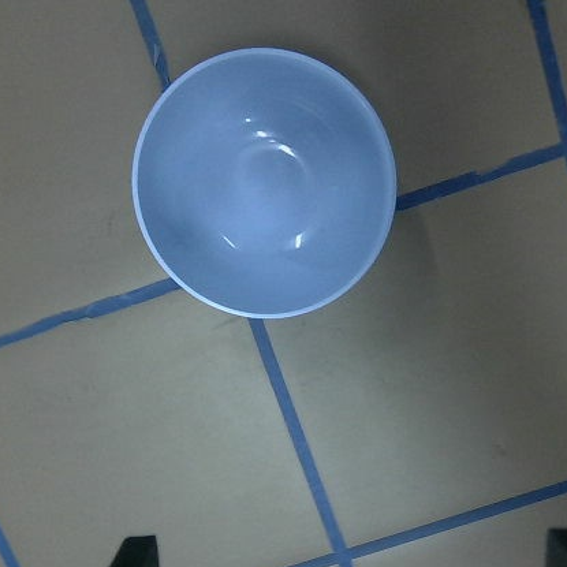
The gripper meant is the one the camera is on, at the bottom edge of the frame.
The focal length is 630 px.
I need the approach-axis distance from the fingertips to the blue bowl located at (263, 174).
About 10.8 inches
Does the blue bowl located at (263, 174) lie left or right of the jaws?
Left
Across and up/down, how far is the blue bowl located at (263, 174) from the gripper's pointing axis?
Left by 1.5 inches; up by 4.9 inches
